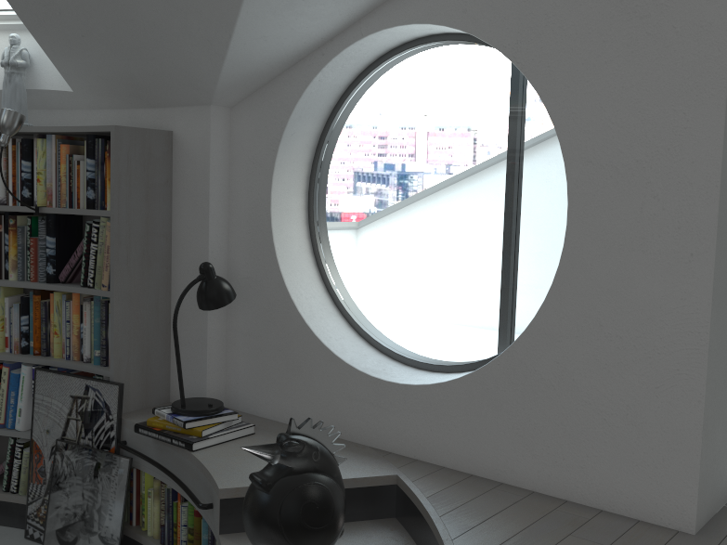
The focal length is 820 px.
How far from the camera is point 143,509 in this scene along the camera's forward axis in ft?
12.6

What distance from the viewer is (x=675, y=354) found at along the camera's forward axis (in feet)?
8.98

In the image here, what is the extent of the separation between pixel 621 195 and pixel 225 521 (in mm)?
1826

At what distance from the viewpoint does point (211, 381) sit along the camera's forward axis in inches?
158

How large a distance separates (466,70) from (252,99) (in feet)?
102

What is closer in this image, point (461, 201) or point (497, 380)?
point (497, 380)

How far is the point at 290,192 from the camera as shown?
3.93 meters

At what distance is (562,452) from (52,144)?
2767mm

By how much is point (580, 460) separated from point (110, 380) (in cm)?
219

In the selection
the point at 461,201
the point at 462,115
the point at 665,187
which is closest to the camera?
the point at 665,187

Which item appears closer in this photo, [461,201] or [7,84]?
[7,84]

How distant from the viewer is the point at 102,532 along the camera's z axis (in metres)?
3.77

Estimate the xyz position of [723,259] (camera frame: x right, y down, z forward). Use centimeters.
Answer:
(119, -4, 273)

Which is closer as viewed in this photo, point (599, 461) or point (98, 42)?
point (599, 461)

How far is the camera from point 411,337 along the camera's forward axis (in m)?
22.9

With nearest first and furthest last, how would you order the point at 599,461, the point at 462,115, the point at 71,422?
the point at 599,461, the point at 71,422, the point at 462,115

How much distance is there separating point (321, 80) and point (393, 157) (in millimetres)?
30604

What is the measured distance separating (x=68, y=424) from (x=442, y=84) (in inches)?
1234

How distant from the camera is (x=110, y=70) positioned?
12.8 feet

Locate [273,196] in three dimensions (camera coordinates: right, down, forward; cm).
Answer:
(-42, -36, 384)

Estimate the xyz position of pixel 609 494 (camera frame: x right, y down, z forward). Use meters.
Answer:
(0.86, 0.78, 2.91)

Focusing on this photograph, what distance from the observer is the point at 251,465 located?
3.25 metres

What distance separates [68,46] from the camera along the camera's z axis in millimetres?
3819
